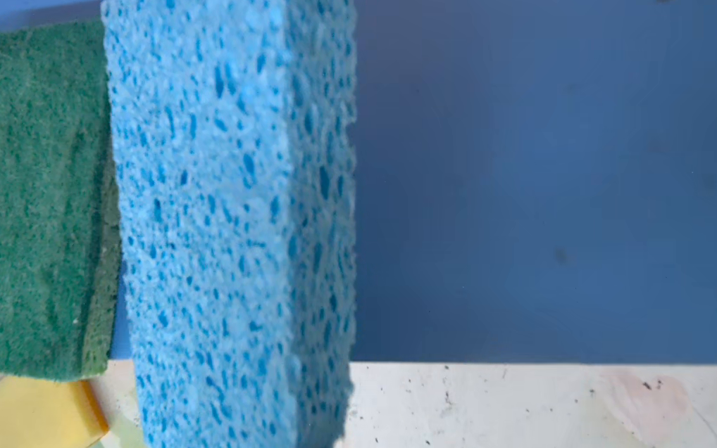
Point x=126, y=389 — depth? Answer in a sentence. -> In this image, the depth of point x=126, y=389 is roughly 30.8 centimeters.
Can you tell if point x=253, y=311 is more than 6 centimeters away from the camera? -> Yes
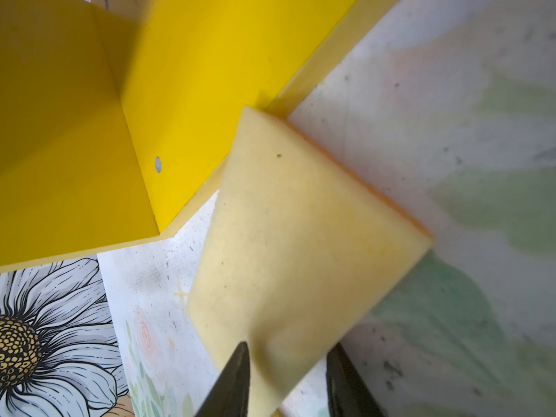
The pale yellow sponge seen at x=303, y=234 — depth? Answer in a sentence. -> In this image, the depth of the pale yellow sponge seen at x=303, y=234 is roughly 7.0 centimeters.
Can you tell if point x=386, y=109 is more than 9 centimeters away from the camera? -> No
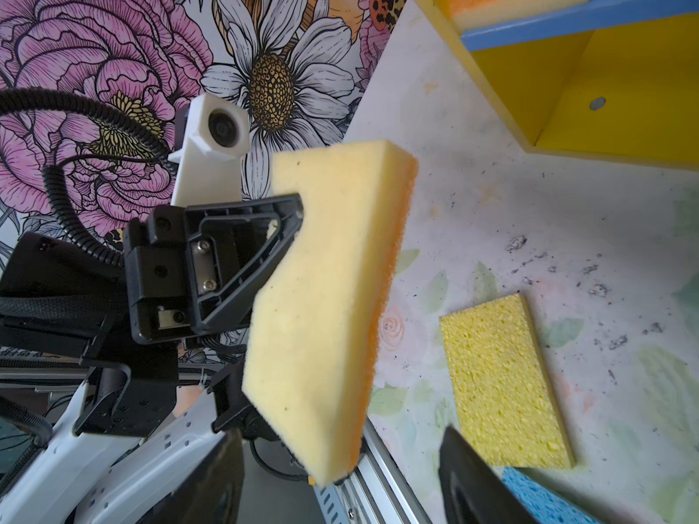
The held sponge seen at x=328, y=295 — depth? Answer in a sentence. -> In this image, the depth of the held sponge seen at x=328, y=295 is roughly 11.0 centimeters.
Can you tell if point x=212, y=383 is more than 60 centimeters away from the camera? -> No
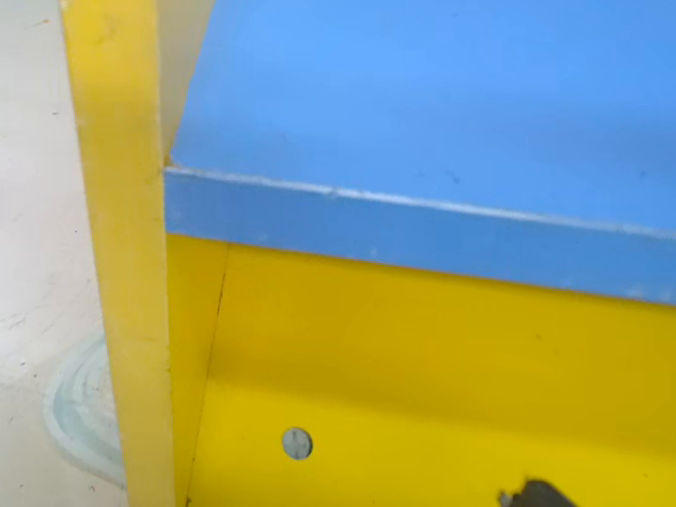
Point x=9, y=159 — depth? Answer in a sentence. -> In this image, the depth of point x=9, y=159 is roughly 27.9 centimeters.
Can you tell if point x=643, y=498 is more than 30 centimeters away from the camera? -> No
